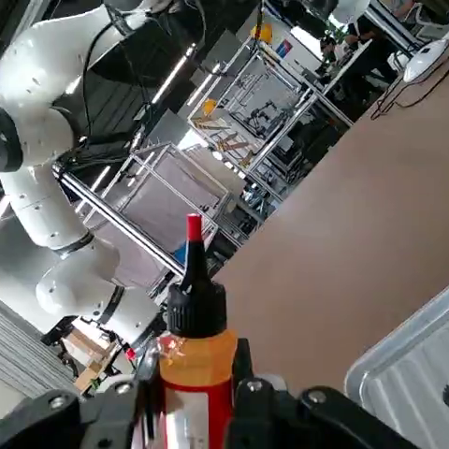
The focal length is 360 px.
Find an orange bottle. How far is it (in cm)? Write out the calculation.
Position in the image: (197, 343)
Endpoints: (168, 332), (231, 332)
Size in pixels = 231 − 168 = 63 px
Physical size ≈ 2.3 cm
Depth = focal length × physical size ÷ size in pixels = 360 × 2.3 ÷ 63 = 13.1 cm
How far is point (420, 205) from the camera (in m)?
0.511
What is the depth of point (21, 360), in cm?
335.4
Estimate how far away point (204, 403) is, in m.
0.123
